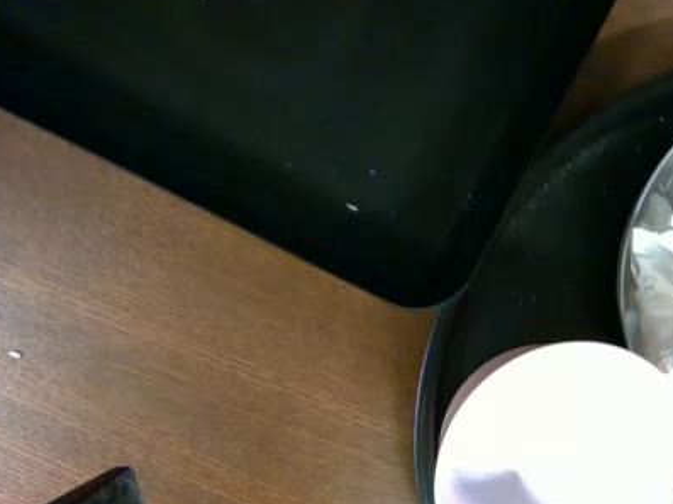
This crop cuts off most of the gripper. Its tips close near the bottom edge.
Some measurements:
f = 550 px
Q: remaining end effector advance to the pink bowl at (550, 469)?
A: 5.3 inches or so.
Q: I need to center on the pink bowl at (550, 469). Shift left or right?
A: Should be right.
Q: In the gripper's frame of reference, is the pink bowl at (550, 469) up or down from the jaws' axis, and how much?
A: It's 4.7 inches down.
